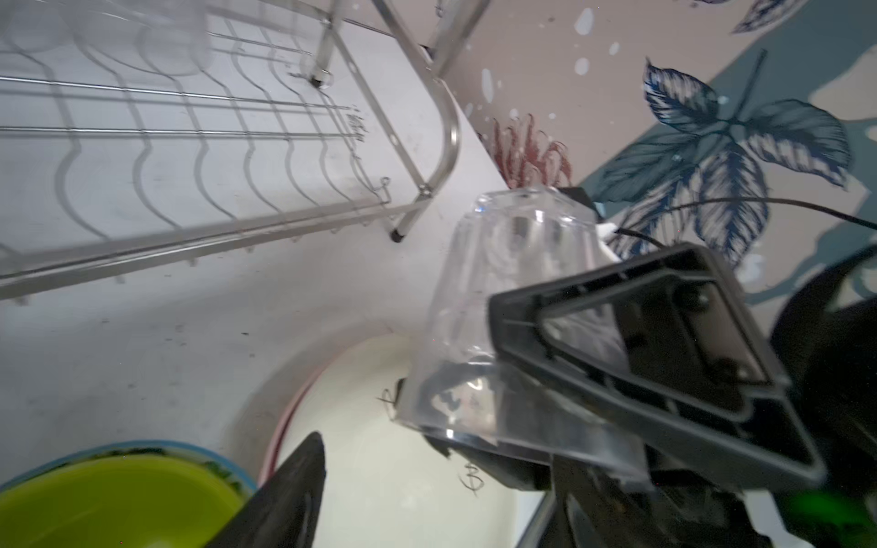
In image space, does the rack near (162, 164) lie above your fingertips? Yes
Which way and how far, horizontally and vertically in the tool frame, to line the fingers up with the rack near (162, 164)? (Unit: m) Left 0.230 meters, then up 0.043 meters
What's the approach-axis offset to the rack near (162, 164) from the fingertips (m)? About 0.212 meters
